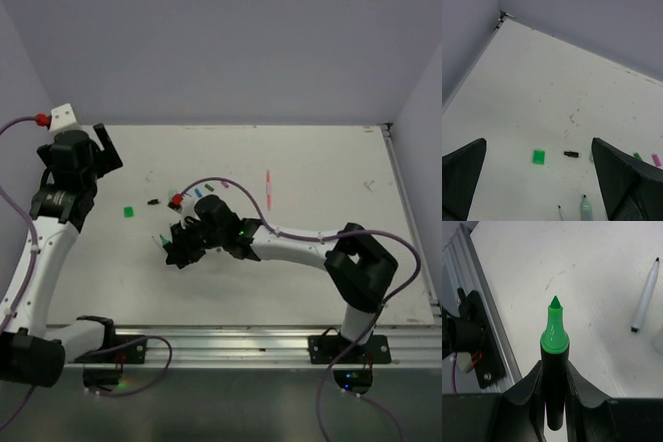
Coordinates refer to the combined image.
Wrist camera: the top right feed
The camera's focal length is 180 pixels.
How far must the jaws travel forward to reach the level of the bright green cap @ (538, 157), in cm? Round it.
12 centimetres

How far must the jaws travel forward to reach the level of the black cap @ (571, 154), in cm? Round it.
13 centimetres

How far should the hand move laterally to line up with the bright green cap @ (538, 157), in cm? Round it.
Left: 2 centimetres

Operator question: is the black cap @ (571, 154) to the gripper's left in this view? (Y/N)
N

